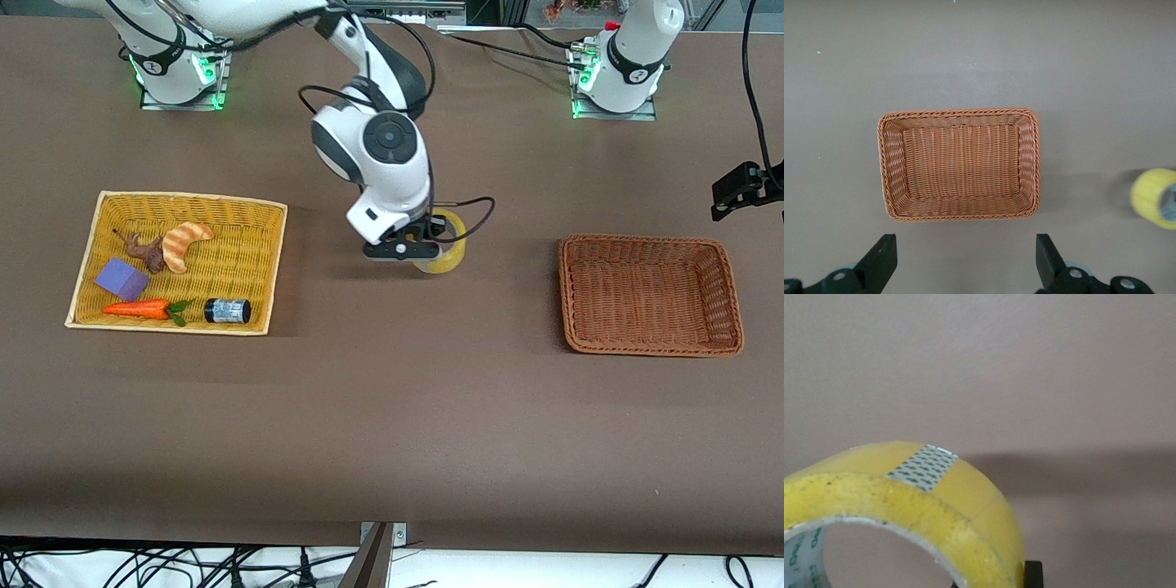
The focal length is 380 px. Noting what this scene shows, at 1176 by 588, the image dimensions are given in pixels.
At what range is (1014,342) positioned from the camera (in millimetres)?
262

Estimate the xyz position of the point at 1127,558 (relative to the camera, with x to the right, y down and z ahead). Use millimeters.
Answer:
(108, 86, 261)

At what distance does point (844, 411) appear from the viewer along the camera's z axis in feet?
0.982

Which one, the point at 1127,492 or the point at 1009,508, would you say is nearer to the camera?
the point at 1009,508

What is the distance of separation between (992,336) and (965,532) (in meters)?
0.181

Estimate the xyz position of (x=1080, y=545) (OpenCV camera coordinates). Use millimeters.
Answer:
(74, 77, 269)

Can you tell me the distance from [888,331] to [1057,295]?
124 mm

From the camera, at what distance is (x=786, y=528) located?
125 millimetres

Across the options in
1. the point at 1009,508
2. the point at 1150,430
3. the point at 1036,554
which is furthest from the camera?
the point at 1036,554

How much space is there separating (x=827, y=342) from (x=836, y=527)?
0.143 meters

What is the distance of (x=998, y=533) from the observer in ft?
0.425

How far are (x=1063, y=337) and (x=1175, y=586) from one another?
0.197m

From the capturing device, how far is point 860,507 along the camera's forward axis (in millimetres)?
119

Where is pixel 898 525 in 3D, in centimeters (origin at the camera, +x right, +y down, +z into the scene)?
(-2.4, 2.6, 11.8)

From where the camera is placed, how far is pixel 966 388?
27.5cm

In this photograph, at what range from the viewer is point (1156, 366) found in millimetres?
241

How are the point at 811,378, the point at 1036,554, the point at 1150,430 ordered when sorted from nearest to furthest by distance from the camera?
the point at 1150,430 → the point at 1036,554 → the point at 811,378

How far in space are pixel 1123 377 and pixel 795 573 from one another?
0.216 m

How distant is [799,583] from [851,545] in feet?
0.525

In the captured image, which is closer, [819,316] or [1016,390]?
[1016,390]

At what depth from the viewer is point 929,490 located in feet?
0.392

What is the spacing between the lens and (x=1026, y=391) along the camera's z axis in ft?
0.868

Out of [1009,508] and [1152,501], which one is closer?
[1009,508]
